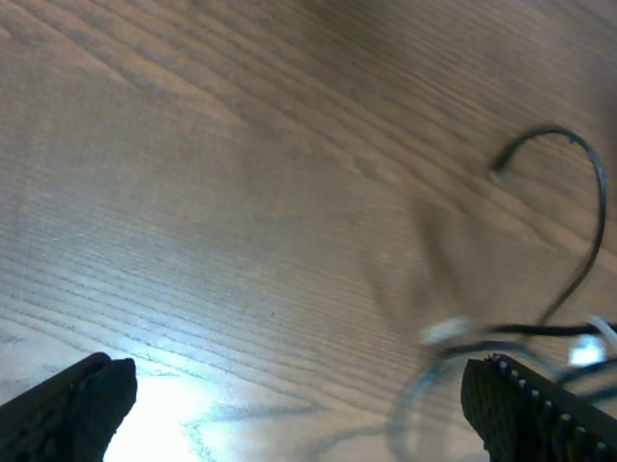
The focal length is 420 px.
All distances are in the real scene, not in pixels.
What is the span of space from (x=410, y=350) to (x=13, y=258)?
29.7 cm

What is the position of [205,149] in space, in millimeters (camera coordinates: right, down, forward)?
(-73, -57, 291)

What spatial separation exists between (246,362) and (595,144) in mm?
361

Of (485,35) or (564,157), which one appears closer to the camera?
(485,35)

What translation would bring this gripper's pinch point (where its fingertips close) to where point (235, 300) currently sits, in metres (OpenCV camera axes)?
(-0.050, 0.017, 0.208)

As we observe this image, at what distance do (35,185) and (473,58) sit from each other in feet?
1.118

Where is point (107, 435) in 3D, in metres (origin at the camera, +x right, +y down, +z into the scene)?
(-0.045, 0.046, 0.091)

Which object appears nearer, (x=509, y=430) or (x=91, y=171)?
(x=509, y=430)

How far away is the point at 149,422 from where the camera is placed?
0.292 m

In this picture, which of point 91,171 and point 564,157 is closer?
point 91,171

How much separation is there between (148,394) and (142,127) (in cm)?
18.6

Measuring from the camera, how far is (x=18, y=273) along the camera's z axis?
0.870ft

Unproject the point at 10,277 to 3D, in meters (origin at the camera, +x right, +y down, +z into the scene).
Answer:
(-0.193, 0.030, 0.264)

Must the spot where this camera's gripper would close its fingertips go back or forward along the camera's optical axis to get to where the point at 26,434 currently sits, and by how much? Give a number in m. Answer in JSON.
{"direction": "back", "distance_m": 0.032}

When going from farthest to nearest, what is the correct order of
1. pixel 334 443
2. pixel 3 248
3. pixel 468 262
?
pixel 468 262
pixel 334 443
pixel 3 248

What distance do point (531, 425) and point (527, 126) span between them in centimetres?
34.3

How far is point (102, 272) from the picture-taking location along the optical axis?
0.279 meters

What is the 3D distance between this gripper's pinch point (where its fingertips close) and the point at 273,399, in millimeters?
240

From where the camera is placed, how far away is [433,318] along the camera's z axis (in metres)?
0.347

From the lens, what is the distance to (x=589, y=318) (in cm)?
39.0

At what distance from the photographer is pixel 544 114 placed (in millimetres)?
364

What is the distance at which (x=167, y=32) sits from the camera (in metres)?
0.281

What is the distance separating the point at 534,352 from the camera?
0.376m

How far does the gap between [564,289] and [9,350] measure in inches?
17.47

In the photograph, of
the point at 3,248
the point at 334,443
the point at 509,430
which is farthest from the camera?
the point at 334,443

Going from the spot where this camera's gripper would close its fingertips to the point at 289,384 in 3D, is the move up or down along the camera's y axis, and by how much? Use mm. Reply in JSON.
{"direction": "down", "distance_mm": 83}

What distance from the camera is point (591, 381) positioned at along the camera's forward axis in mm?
395
